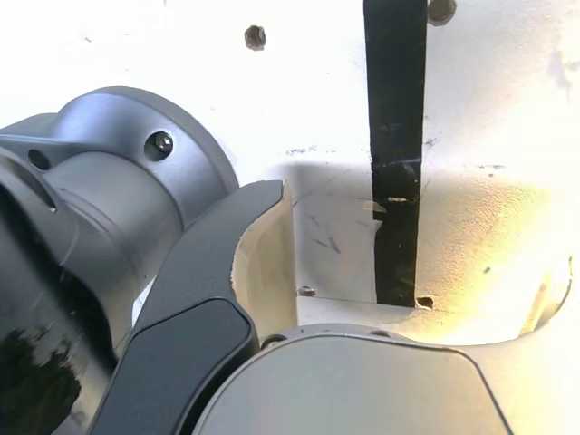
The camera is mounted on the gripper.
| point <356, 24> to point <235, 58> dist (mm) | 49 |
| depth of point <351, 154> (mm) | 150 |
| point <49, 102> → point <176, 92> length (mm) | 76 |
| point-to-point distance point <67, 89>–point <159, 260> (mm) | 97 |
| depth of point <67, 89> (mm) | 171 |
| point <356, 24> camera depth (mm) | 122 |
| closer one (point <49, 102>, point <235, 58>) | point <235, 58> |
